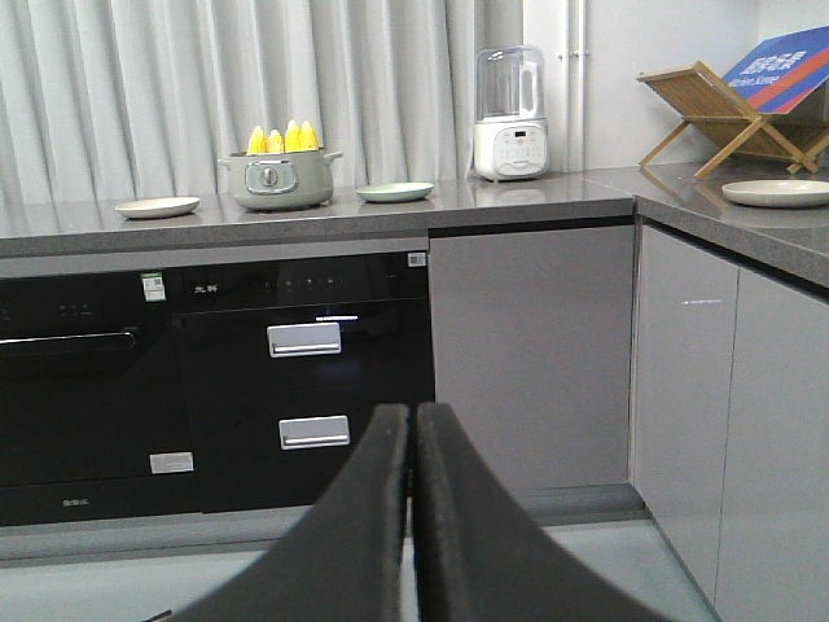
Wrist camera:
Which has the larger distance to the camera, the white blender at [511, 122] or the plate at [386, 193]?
the white blender
